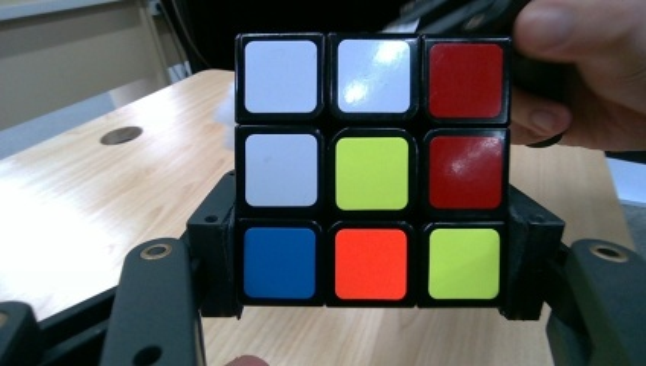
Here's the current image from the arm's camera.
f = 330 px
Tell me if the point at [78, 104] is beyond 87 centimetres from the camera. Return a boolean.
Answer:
True
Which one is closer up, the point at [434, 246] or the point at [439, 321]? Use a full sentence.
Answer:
The point at [434, 246] and the point at [439, 321] differ in depth, and the closer of them is the point at [434, 246].
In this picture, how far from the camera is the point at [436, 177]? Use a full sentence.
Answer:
The distance from the camera to the point at [436, 177] is 7.4 centimetres.
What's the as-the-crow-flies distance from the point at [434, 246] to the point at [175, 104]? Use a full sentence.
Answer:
The estimated distance from the point at [175, 104] to the point at [434, 246] is 49.4 centimetres.
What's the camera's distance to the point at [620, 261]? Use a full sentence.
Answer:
The distance from the camera to the point at [620, 261] is 6.3 centimetres.
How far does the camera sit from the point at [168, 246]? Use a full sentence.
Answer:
The camera sees the point at [168, 246] at a depth of 7.3 centimetres.
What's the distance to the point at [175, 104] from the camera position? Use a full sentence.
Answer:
Measured from the camera, the point at [175, 104] is 48.5 centimetres away.
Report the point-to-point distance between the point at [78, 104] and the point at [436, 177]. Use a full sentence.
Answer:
Taking depth into account, the point at [78, 104] and the point at [436, 177] are 180.1 centimetres apart.
